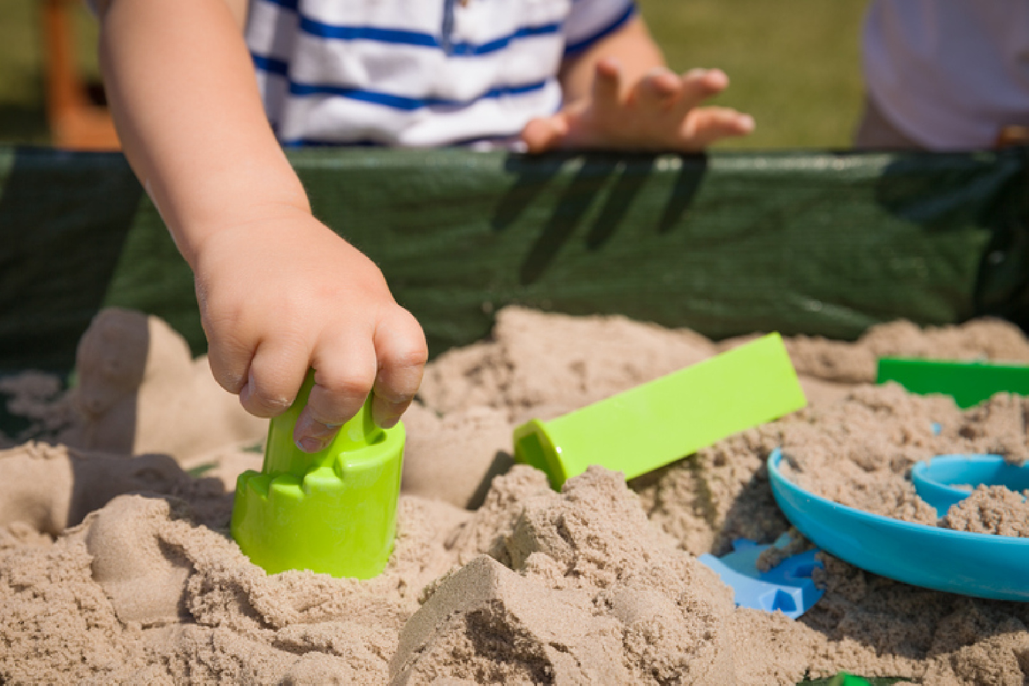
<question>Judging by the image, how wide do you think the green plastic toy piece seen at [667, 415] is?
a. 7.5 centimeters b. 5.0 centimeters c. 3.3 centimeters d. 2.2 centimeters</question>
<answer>c. 3.3 centimeters</answer>
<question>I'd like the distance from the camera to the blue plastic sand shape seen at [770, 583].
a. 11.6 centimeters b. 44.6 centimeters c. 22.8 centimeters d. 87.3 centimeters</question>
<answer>b. 44.6 centimeters</answer>
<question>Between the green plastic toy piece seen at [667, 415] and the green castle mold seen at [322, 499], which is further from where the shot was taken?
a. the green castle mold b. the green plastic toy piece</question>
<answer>b. the green plastic toy piece</answer>
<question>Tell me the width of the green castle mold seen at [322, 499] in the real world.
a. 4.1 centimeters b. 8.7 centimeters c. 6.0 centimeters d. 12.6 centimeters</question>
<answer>c. 6.0 centimeters</answer>
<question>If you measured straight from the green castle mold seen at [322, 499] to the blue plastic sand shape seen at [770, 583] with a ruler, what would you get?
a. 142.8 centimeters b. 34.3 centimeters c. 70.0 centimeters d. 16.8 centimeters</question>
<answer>d. 16.8 centimeters</answer>
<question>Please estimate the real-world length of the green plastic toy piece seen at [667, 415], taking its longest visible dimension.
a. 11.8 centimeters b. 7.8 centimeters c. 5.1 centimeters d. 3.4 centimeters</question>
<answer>a. 11.8 centimeters</answer>
